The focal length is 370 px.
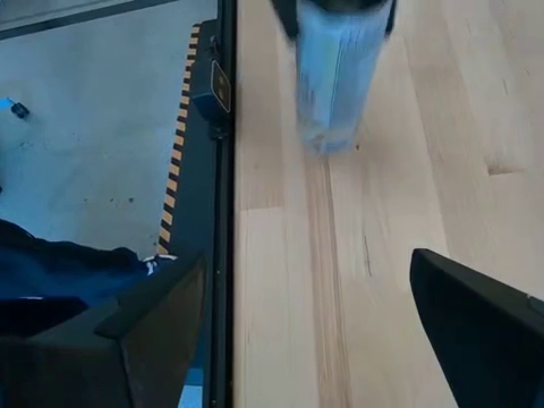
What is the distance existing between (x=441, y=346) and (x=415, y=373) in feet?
0.73

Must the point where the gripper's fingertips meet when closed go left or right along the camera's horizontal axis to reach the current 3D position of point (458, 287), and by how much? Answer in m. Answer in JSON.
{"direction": "right", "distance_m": 0.030}

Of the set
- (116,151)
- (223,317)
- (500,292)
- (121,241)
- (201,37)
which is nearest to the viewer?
(500,292)

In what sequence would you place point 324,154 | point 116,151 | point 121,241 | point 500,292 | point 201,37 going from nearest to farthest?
point 500,292
point 324,154
point 201,37
point 121,241
point 116,151

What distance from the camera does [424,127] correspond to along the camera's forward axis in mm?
355

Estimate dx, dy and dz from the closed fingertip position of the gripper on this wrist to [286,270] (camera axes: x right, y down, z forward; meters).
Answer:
(0.000, 0.042, 0.228)

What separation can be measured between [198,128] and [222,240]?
0.453 feet

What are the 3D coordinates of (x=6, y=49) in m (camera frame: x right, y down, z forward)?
(-1.387, -0.808, 1.933)

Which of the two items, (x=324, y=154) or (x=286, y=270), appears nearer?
(x=286, y=270)

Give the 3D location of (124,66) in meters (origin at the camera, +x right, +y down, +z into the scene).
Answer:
(-0.677, -0.632, 1.694)

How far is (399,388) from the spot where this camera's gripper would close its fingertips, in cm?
23.0

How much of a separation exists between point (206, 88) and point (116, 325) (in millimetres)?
333

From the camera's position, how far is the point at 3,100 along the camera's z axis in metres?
1.67

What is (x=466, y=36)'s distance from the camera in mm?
381

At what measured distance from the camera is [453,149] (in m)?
0.34

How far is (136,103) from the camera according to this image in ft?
5.22

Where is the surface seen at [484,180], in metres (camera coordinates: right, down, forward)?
(0.191, -0.021, 0.324)

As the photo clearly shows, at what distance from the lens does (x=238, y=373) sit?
0.32 meters

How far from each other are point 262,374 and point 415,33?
381 millimetres

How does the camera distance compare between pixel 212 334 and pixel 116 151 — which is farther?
pixel 116 151

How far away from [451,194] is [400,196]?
0.04 m

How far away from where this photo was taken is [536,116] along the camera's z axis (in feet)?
1.09

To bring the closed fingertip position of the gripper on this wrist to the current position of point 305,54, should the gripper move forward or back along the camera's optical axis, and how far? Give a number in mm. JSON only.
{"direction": "forward", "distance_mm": 123}

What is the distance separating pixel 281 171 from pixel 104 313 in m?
0.32

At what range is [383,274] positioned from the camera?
0.32 m

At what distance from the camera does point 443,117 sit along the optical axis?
35.4 centimetres

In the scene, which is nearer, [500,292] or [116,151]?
[500,292]
